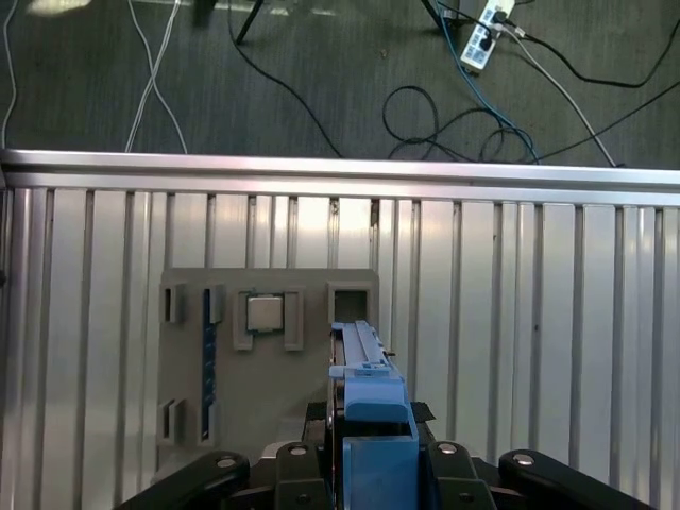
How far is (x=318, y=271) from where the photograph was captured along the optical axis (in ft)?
1.314

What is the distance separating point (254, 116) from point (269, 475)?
128.0 centimetres

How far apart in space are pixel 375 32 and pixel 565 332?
1.152m

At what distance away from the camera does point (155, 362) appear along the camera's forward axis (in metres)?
0.406

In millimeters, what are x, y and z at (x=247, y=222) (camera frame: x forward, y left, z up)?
(411, 88, 36)

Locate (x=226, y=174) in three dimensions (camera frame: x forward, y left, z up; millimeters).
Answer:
(412, 108, 83)

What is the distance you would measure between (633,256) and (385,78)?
3.364 ft

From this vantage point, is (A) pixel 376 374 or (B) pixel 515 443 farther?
(B) pixel 515 443

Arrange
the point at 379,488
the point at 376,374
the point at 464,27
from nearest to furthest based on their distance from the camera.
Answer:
the point at 379,488
the point at 376,374
the point at 464,27

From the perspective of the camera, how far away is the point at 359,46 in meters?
1.268

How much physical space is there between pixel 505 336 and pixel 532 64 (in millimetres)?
1168

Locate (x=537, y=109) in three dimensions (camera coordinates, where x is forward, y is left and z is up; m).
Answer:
(1.264, -0.603, 0.453)

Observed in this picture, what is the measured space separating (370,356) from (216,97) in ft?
4.208

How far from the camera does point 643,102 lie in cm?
127.1

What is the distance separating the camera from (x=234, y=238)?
0.411 metres

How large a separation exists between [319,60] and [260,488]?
1340 millimetres

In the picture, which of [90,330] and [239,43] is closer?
[90,330]

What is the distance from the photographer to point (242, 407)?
1.302 feet

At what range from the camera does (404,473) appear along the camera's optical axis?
0.376 feet

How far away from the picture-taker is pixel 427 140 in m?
1.261

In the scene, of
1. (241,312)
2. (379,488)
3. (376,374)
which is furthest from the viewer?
(241,312)

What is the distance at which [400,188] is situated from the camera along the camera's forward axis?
41.1 cm

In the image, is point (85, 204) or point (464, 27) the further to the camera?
point (464, 27)
